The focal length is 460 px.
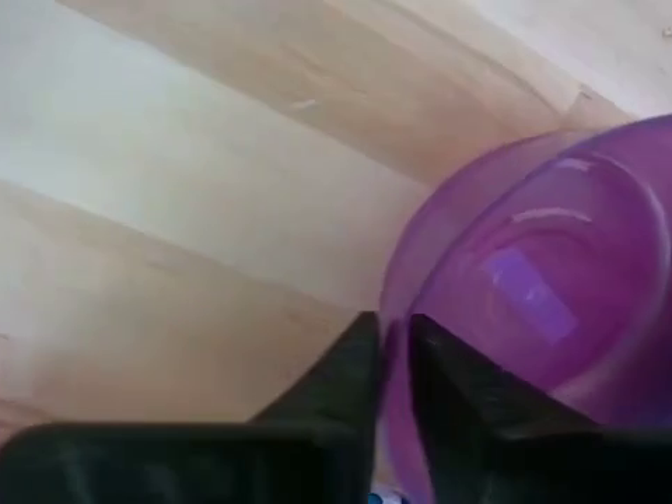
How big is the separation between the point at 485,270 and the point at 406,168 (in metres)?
0.042

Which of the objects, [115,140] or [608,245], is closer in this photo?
[115,140]

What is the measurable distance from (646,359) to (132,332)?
0.166m

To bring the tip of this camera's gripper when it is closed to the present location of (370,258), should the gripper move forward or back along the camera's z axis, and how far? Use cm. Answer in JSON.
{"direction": "forward", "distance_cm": 2.7}

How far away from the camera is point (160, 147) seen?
0.383 feet

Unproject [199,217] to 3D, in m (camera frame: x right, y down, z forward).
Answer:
(-0.037, -0.009, 0.125)

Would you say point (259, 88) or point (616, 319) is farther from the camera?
point (616, 319)

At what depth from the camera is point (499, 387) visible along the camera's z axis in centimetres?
6.8

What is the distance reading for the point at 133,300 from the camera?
5.18 inches

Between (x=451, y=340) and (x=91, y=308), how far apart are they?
0.334 ft

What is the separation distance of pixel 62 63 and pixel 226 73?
37 millimetres

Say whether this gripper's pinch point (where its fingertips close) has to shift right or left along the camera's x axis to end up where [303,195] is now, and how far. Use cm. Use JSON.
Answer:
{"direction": "left", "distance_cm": 2.4}

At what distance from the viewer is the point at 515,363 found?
0.150 metres

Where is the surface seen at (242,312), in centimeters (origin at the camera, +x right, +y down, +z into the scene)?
(-2.8, 1.8, 13.7)

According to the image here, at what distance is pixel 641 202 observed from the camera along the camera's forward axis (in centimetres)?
13.6

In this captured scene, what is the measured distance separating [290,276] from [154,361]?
50 mm

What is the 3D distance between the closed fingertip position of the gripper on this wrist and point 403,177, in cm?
4.4

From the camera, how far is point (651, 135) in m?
0.124

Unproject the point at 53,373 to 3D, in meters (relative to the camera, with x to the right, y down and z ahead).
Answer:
(-0.084, 0.036, 0.138)

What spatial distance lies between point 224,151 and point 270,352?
0.063 meters

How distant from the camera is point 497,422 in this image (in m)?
0.058

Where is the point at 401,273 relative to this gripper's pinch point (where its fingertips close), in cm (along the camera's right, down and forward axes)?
(0.5, -1.3, 2.6)

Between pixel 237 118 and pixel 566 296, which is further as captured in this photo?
pixel 566 296

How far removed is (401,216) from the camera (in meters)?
0.131

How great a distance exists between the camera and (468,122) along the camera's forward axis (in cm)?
12.3
